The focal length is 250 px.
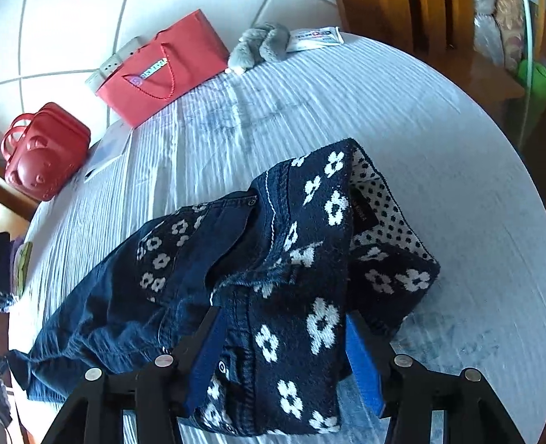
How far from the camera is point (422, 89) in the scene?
264mm

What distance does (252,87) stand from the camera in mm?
390

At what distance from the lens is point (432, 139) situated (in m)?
0.226

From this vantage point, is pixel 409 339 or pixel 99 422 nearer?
pixel 99 422

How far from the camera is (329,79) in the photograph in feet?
1.082

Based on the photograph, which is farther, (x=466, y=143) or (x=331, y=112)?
(x=331, y=112)

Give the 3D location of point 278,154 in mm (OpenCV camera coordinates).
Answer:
(7, -80, 289)

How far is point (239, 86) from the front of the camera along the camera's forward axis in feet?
1.336

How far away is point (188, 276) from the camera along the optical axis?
0.218 m

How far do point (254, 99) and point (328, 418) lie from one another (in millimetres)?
402

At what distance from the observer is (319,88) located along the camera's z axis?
0.325 metres

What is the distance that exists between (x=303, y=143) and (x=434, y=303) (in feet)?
0.710

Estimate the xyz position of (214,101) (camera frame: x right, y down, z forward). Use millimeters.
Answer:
(-106, -218, 413)

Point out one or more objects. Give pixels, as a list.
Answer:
- dark navy garment (267, 280)

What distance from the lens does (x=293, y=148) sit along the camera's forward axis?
284mm

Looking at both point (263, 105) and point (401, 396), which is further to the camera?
point (263, 105)

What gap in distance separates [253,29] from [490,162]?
46.4 cm

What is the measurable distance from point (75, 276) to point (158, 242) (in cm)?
29.1
